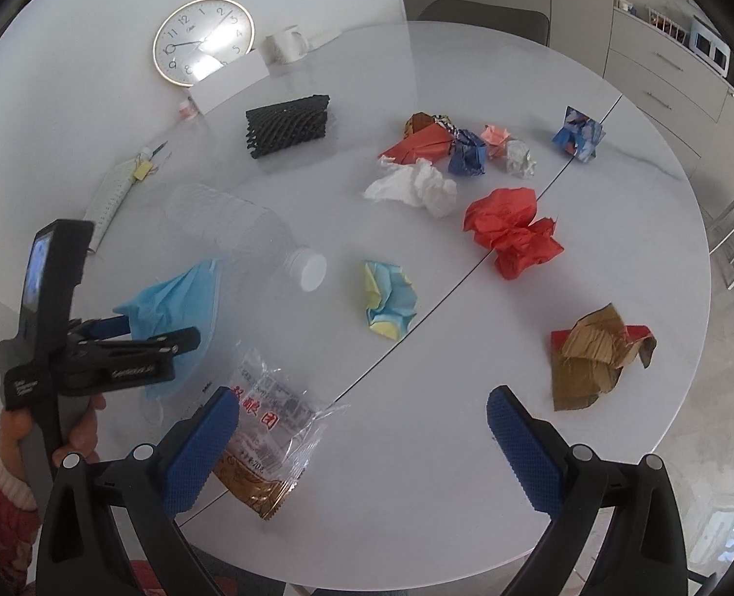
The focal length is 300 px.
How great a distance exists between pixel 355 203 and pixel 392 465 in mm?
233

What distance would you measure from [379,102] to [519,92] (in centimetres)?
23.1

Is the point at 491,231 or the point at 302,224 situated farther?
the point at 302,224

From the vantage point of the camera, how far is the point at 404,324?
0.214 metres

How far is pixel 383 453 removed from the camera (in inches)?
7.23

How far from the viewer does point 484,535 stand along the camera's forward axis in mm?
143

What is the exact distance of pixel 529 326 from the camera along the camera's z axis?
202 mm

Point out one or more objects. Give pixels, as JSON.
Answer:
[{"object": "clear snack wrapper", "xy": [266, 437]}, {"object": "black foam net sleeve", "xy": [288, 124]}, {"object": "clock", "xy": [203, 41]}, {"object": "mug", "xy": [285, 43]}]

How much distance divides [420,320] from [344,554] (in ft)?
0.607

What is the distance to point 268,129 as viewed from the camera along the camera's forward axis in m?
0.338

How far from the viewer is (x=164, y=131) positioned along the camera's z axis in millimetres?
560

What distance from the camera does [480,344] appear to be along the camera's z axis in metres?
0.204

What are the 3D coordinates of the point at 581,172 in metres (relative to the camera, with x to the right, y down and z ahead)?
(0.249, -0.147, 0.259)

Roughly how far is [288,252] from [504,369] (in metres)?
0.212

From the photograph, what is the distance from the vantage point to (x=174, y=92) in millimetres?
502

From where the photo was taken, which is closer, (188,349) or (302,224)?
(188,349)

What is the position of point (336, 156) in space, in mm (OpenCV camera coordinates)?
(-35, -168, 328)

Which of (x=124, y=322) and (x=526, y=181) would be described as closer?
(x=124, y=322)
